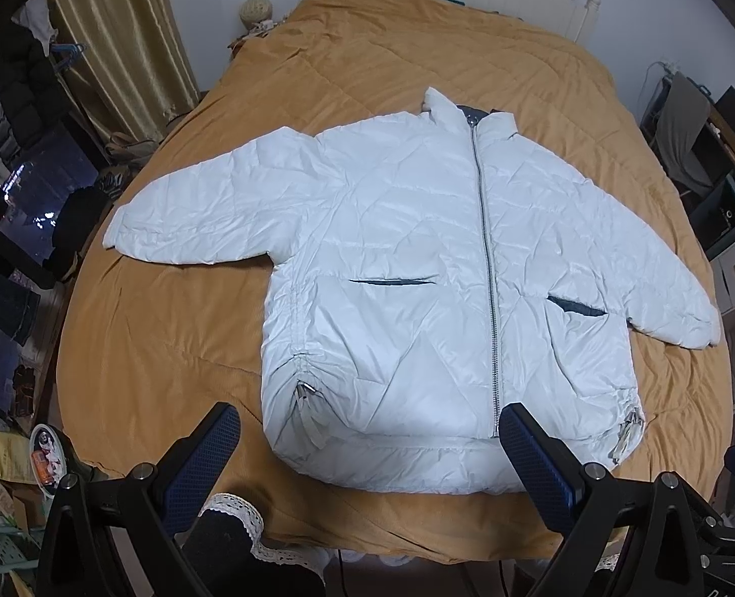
- At which pixel can you see a white puffer jacket, and how far away, in mm? Return JSON.
- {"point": [426, 289], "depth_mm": 436}
- Find the bed and give the pixel. Return JSON.
- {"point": [164, 358]}
